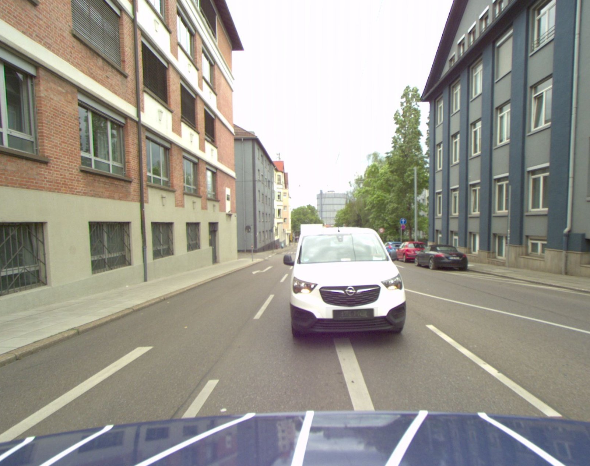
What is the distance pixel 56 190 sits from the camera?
8.95 metres

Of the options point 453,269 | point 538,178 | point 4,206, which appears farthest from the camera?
point 453,269

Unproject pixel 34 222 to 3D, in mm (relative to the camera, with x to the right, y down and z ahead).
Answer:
(-6061, -230, 8154)

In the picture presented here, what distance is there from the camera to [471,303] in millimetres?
8321

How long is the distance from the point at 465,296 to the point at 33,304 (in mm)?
11030

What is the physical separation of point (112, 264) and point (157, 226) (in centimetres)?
377

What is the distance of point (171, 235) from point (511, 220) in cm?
1682

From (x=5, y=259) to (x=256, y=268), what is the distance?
14188 mm

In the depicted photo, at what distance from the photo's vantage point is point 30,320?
7488 millimetres

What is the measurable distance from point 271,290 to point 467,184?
16.9 m

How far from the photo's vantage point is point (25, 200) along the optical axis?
312 inches

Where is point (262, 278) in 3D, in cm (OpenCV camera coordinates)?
(-144, 212, 1547)

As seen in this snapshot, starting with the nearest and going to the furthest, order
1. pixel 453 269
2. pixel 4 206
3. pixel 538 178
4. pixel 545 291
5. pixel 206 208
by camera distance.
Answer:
pixel 4 206 → pixel 545 291 → pixel 538 178 → pixel 453 269 → pixel 206 208

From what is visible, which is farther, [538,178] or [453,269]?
[453,269]

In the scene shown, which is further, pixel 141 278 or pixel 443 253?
pixel 443 253

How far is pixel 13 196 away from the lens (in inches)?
301

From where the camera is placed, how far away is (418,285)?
38.1 feet

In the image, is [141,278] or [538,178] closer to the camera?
[141,278]

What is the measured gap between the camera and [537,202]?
52.7 ft

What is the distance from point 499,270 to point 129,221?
55.2ft

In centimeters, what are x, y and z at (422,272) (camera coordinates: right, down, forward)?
(658, 201, 1676)

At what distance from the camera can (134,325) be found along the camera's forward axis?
7450 mm

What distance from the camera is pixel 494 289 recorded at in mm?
10942
